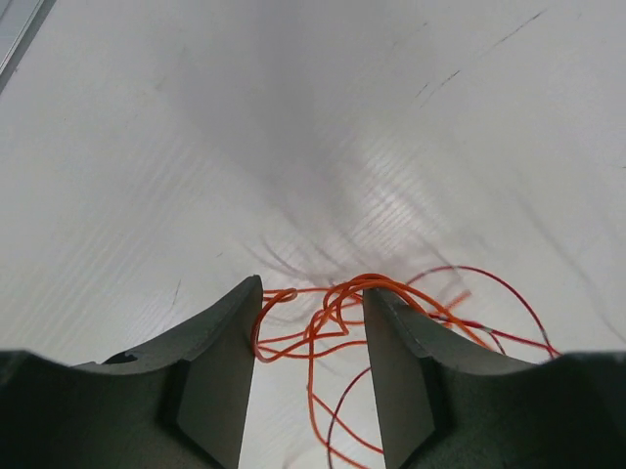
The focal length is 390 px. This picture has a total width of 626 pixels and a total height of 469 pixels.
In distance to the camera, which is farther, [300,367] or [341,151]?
[300,367]

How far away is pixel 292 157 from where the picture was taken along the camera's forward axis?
185mm

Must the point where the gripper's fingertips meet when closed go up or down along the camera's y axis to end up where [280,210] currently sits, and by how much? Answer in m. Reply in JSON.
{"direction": "up", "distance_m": 0.037}

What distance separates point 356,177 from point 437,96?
0.173 feet

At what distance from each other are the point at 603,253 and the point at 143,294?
0.850 ft

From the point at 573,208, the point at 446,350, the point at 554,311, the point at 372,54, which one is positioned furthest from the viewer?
the point at 554,311

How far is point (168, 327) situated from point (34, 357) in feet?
0.663

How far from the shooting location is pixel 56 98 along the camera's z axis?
17.7cm

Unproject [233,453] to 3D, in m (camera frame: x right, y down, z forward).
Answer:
(-0.018, 0.055, 0.103)

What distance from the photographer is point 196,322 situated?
0.318 feet

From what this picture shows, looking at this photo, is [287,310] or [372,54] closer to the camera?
[372,54]

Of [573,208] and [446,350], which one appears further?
[573,208]

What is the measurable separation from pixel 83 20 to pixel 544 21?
200mm

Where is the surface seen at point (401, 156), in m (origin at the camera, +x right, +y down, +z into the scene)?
(0.048, -0.045, 0.184)

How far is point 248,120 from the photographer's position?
0.179 metres

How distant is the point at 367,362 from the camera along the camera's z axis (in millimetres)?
237

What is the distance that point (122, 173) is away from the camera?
190 millimetres

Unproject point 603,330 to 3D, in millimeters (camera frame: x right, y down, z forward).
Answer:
(184, 49, 225)

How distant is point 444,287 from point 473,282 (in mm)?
17

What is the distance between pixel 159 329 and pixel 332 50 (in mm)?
179

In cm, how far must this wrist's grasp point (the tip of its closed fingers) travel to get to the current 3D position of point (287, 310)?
7.4

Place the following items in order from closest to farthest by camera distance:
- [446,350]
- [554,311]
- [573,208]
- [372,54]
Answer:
[446,350]
[372,54]
[573,208]
[554,311]

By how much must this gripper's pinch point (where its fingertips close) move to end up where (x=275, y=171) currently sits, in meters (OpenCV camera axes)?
(-0.012, -0.055, 0.038)

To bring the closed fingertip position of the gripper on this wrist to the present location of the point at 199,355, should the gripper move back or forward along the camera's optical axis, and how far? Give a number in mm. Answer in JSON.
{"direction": "back", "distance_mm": 74}

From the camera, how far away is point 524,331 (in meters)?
0.226

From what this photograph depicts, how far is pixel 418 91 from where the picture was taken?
172mm

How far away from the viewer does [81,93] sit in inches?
6.91
